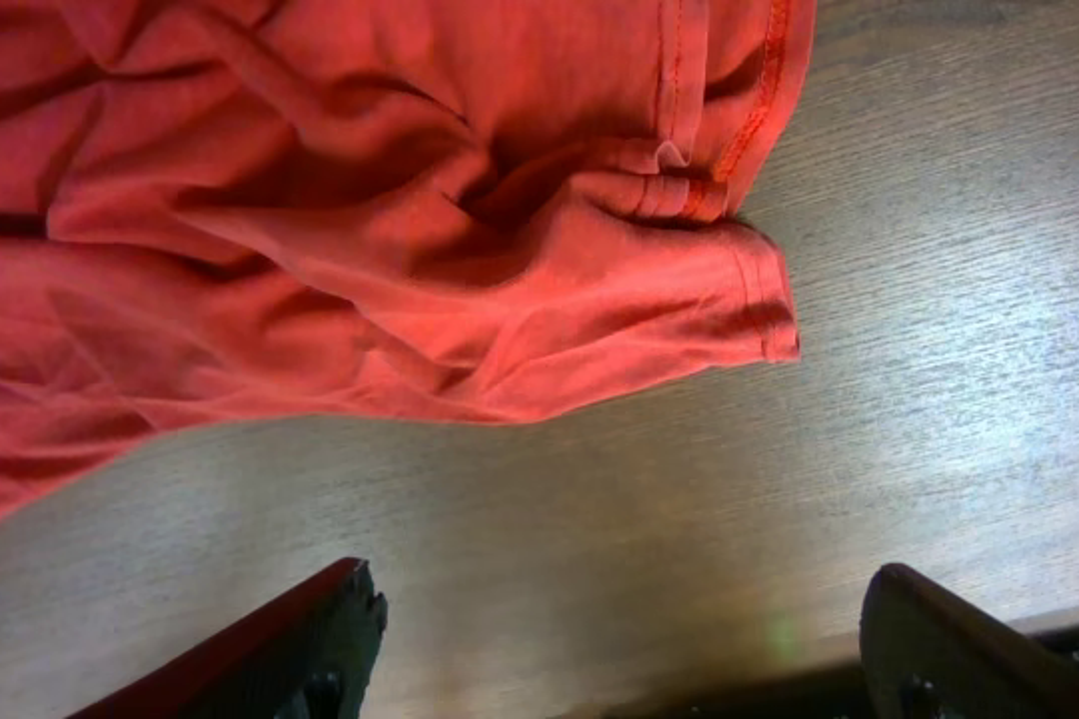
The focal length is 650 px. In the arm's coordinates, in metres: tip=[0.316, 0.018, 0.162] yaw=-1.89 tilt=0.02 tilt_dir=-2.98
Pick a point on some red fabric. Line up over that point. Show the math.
Red fabric: pixel (356, 206)
Spot straight below the gripper: (618, 279)
Error right in the picture ≈ -0.083 m
Error up in the picture ≈ 0.026 m
Picture right, in the arm's axes = (cos(yaw), sin(yaw)) = (cos(-1.89), sin(-1.89)) = (-0.314, -0.949)
Picture up, in the arm's axes = (-sin(yaw), cos(yaw)) = (0.949, -0.314)
Move = error right × picture right + error up × picture up = -0.083 × (-0.314, -0.949) + 0.026 × (0.949, -0.314) = (0.051, 0.071) m
Goal = tip + move = (0.316, 0.018) + (0.051, 0.071) = (0.367, 0.089) m
Length of the move = √(0.051² + 0.071²) = 0.087 m
Lined up to begin with (within 0.02 m)? 0.087 ≥ 0.02, so no
